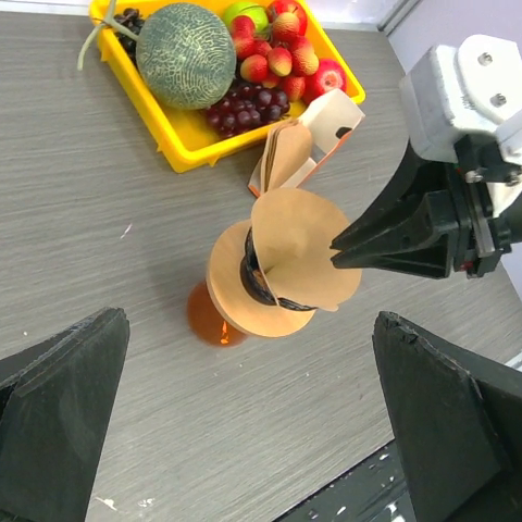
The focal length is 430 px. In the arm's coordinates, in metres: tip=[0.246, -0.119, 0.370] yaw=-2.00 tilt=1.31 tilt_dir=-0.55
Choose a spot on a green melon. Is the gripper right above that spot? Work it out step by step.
Green melon: at (186, 54)
Where the gripper would land: (112, 403)
Offset right in the picture ≈ 0.016 m
Offset up in the picture ≈ 0.359 m
Picture right, in the arm's axes = (cos(yaw), sin(yaw)) = (cos(-2.00), sin(-2.00)) = (-0.416, -0.909)
Picture up, in the arm's axes = (-sin(yaw), cos(yaw)) = (0.909, -0.416)
Move = offset right · picture right + offset up · picture up = 0.016 · (-0.416, -0.909) + 0.359 · (0.909, -0.416) = (0.320, -0.164) m
Target = tip + move = (0.246, -0.119) + (0.320, -0.164) = (0.566, -0.283) m
Distance to move = √(0.320² + (-0.164)²) = 0.360 m
Lined up (within 0.02 m)? 0.360 ≥ 0.02, so no
